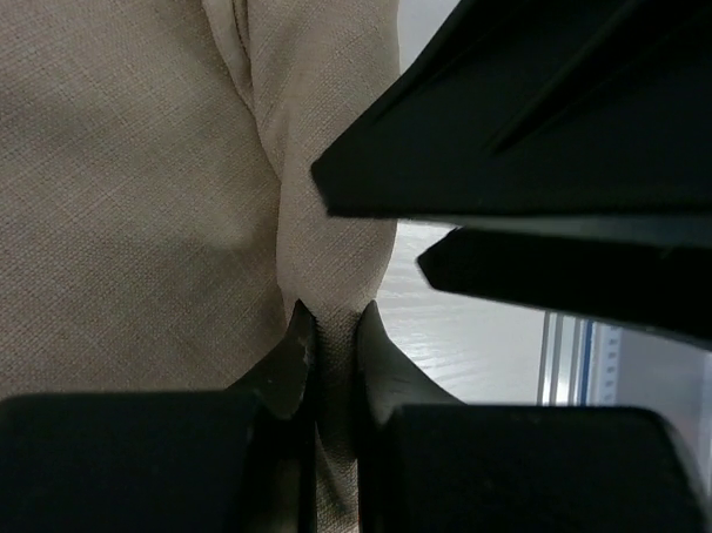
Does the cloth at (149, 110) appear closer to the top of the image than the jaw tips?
Yes.
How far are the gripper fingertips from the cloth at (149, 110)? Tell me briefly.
Something like 8.0 centimetres.
